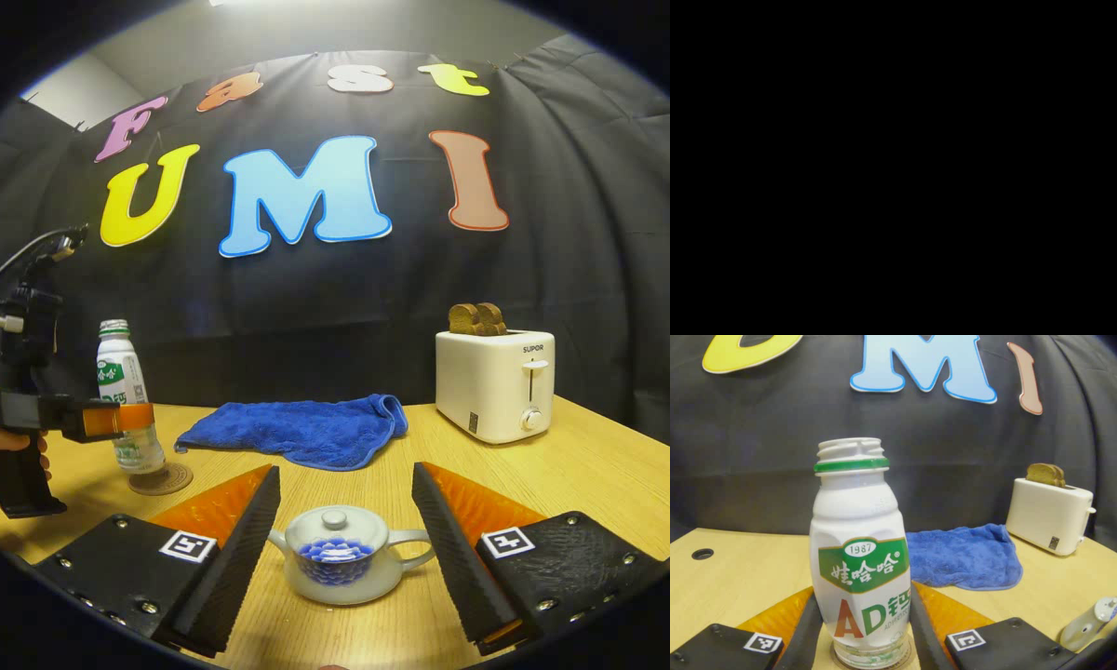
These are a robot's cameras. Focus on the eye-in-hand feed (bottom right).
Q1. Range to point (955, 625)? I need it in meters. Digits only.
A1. 0.083

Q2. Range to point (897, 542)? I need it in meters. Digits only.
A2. 0.102

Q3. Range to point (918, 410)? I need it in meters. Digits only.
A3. 0.438

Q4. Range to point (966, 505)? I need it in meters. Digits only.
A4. 0.539

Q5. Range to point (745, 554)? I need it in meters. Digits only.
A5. 0.357

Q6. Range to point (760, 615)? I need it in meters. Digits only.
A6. 0.080

